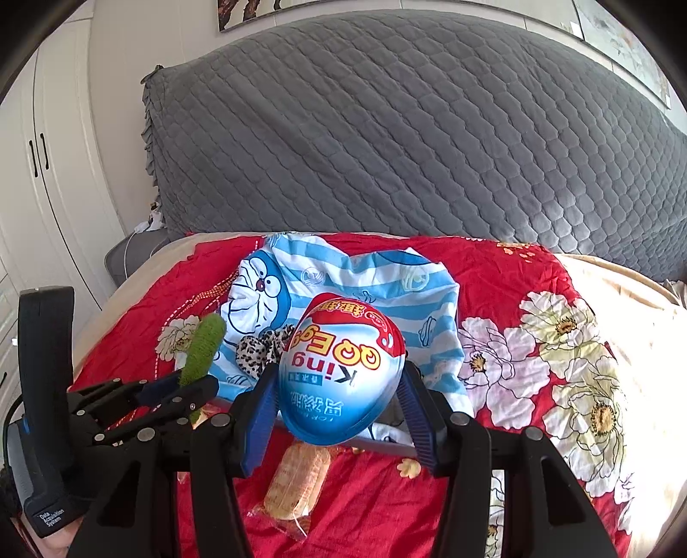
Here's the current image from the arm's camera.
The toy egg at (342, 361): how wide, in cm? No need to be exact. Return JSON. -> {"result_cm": 4}
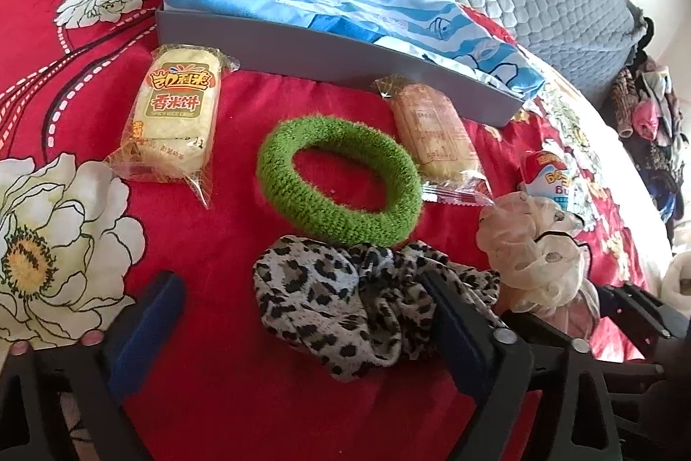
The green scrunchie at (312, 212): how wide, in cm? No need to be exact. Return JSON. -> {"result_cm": 8}
